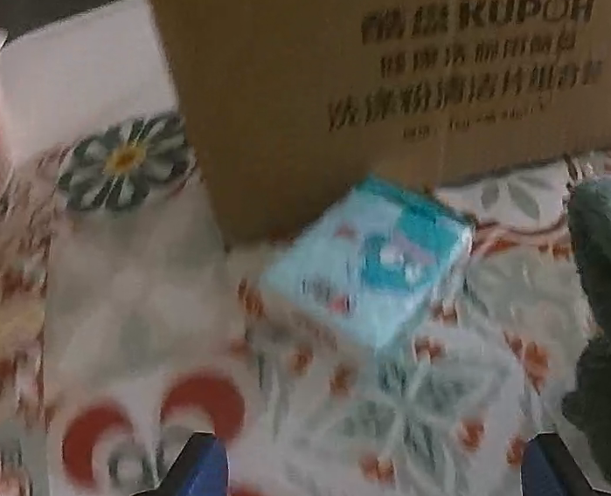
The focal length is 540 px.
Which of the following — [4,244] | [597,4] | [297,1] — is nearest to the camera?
[297,1]

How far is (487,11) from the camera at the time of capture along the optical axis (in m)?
0.183

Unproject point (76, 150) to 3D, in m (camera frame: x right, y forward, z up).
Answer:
(-0.151, 0.327, 0.066)

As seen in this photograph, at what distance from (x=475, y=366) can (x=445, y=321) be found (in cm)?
2.3

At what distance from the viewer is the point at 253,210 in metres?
0.227

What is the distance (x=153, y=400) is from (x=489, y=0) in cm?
19.9

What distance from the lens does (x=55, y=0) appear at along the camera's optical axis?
527 mm

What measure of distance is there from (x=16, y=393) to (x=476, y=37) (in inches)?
9.51

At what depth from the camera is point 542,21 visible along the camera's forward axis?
19.0 centimetres

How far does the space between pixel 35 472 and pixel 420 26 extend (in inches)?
8.83

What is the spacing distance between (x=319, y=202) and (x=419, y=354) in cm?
8.0

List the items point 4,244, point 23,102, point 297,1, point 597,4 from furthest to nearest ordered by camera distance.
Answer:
point 23,102 > point 4,244 > point 597,4 > point 297,1

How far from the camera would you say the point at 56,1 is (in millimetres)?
528

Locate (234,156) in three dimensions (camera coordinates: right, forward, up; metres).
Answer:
(-0.028, 0.205, 0.035)

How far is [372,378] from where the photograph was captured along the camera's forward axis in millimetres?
190

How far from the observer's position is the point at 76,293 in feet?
0.790

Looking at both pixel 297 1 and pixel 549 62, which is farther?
pixel 549 62

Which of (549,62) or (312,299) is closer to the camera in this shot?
(312,299)

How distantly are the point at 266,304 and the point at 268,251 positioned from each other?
1.73 inches

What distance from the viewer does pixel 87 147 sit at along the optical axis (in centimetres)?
32.7

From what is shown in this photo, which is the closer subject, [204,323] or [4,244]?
[204,323]

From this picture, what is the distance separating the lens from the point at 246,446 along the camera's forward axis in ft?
0.587

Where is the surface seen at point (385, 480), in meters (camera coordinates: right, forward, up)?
(0.025, 0.163, -0.076)
